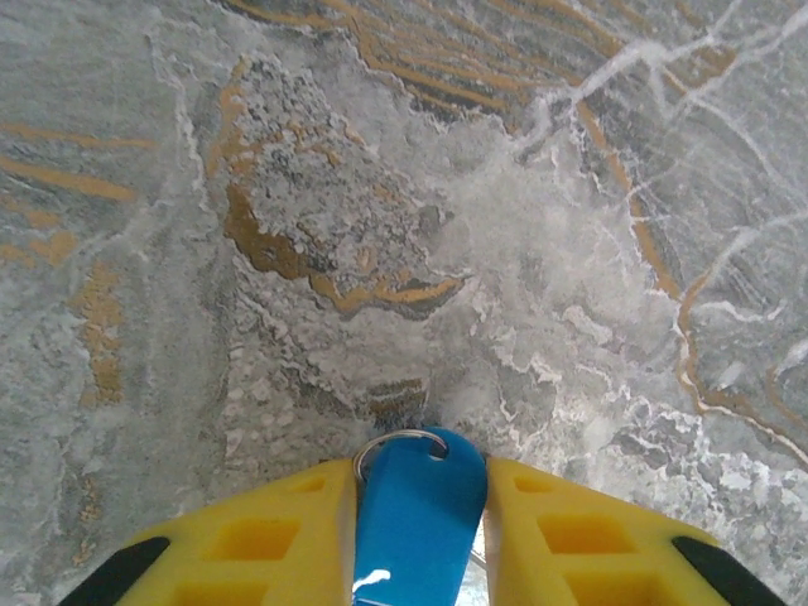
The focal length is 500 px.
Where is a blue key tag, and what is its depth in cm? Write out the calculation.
Location: (422, 505)
Edge pixels: (360, 506), (472, 538)
Span in pixels = √((472 - 360)² + (538 - 506)²) = 116 px
Real span ≈ 2.0 cm
Distance = focal length × real span / span in pixels = 500 × 2.0 / 116 = 8.6 cm
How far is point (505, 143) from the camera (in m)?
0.094
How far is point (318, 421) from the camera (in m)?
0.091
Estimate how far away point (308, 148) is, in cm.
8.3
